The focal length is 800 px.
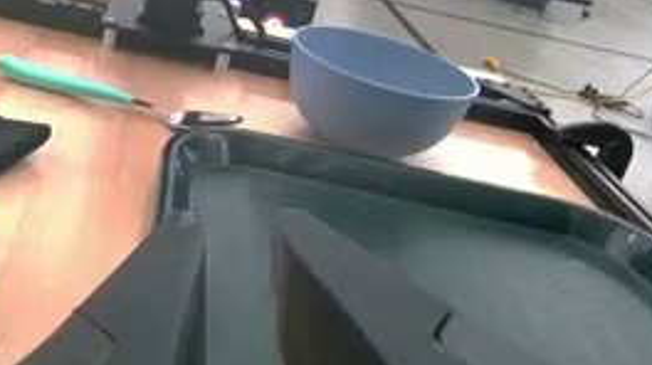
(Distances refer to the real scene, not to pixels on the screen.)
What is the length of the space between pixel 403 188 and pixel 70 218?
0.25 meters

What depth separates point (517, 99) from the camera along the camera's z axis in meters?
0.85

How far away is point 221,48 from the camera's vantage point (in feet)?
2.38

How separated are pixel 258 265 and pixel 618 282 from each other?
0.26 m

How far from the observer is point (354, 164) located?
58.5 centimetres

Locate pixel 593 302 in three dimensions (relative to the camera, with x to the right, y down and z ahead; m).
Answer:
(0.161, 0.073, 0.542)

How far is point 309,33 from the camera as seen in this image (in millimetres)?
688

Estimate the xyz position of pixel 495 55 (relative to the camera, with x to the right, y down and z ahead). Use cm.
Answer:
(84.1, -66.1, 431.5)

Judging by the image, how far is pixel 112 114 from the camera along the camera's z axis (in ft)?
1.89

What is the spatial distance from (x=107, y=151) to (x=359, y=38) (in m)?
0.28

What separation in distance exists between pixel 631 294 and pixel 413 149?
0.570ft

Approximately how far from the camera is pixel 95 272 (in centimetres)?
40.0

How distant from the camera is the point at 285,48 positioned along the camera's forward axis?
0.80 meters

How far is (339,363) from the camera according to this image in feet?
0.26

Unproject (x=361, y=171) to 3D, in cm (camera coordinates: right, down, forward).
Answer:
(2.2, -0.9, 58.6)

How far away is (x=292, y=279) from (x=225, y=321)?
0.31 meters

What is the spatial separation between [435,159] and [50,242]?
369 mm

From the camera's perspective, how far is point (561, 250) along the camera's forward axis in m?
0.60
